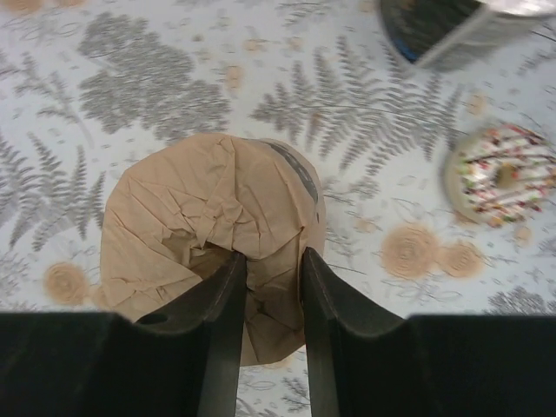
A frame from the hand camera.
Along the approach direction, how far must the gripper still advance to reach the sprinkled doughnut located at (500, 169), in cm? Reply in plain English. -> Still 9.0 centimetres.
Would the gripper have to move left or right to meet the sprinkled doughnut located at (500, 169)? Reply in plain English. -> right
